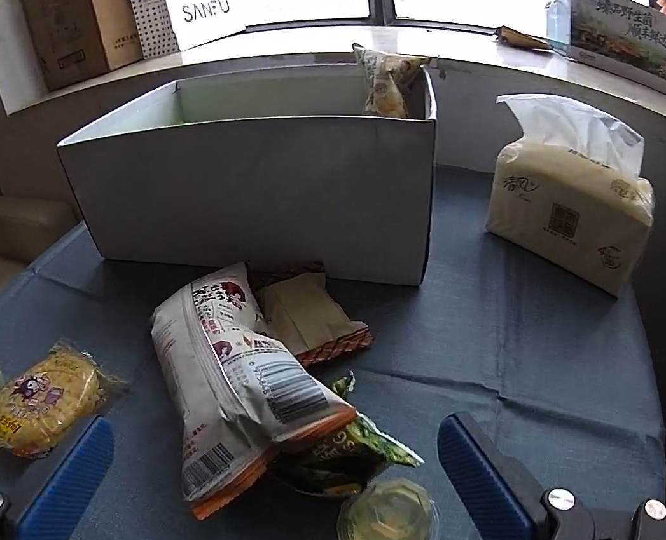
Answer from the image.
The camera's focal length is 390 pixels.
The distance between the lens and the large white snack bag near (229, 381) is 0.147 m.
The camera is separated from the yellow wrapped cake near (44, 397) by 0.178 m.
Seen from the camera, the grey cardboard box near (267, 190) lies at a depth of 0.247 m.
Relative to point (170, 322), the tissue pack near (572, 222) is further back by 0.069 m.
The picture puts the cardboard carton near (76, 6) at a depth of 0.558 m.
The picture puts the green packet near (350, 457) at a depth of 0.147 m.
